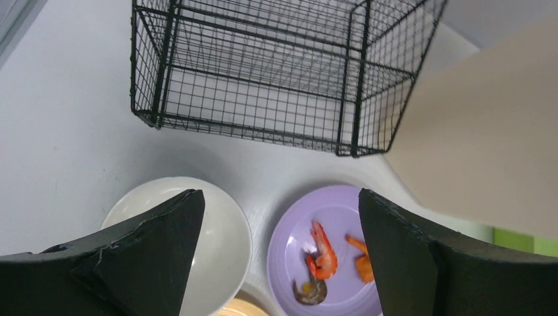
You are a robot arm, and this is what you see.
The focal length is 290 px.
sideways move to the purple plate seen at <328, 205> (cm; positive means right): 6.5
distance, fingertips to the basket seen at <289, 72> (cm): 30.3
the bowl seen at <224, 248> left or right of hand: left
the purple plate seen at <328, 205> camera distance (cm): 40.2
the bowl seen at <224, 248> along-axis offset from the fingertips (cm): 6.6
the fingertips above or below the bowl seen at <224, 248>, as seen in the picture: above
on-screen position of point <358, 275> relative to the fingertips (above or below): below
